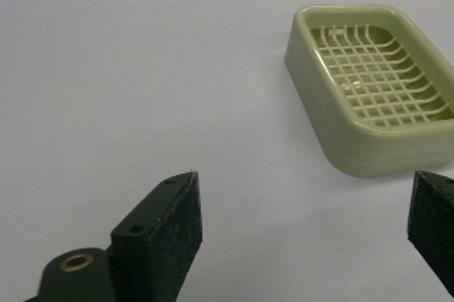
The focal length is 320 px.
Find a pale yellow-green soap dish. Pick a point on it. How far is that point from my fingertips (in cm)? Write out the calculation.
Where the fingertips would meet: pixel (300, 194), depth: about 11.4 cm
Pale yellow-green soap dish: pixel (395, 109), depth: about 18.9 cm
Forward = object depth - fingertip depth = 18.9 - 11.4 = 7.5 cm
Right of the fingertips: about 6.4 cm
Down from the fingertips: about -4.7 cm
Total distance = sqrt(forward^2 + right^2 + down^2) = sqrt(7.5^2 + 6.4^2 + (-4.7)^2) = 10.9 cm
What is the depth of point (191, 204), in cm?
9.1
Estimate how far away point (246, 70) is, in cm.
21.8
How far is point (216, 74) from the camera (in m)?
0.21
